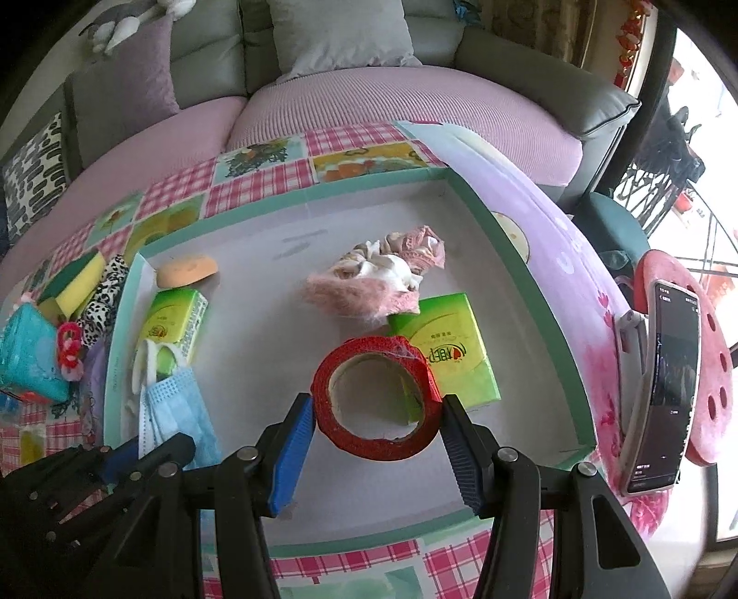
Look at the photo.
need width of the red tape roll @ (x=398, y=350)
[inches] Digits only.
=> 2.1
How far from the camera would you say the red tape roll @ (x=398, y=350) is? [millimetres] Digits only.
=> 123
